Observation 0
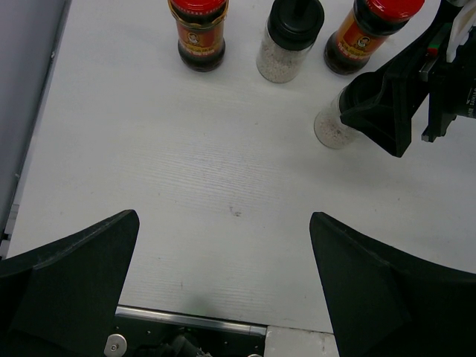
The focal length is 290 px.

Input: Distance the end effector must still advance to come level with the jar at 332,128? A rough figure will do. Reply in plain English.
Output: 20 cm along the approach axis.
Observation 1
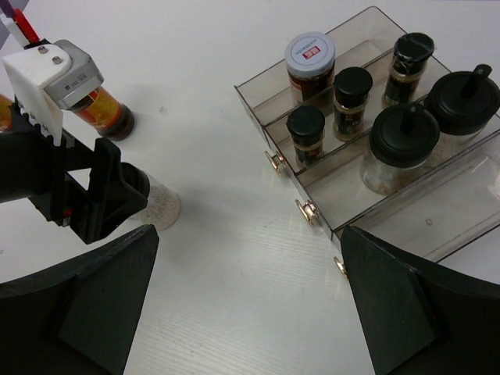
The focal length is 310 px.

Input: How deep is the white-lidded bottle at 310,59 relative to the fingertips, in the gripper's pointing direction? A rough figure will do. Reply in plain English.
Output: Estimated 28 cm.
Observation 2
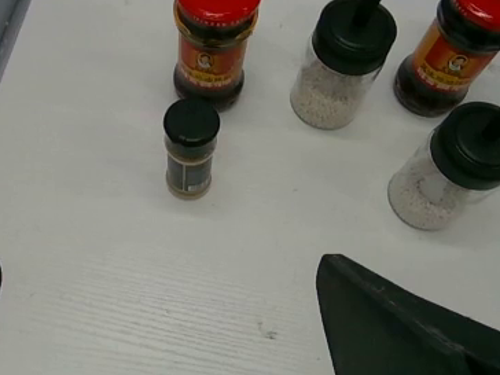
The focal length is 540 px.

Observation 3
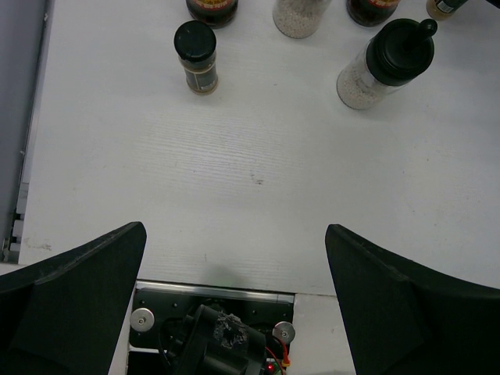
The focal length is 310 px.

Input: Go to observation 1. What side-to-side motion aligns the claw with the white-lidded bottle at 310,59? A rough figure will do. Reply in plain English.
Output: It's 7 cm right.
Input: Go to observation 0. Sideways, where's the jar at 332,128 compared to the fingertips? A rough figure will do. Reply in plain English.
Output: 13 cm right, roughly.
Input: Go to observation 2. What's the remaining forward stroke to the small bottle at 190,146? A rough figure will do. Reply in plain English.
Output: 18 cm more.
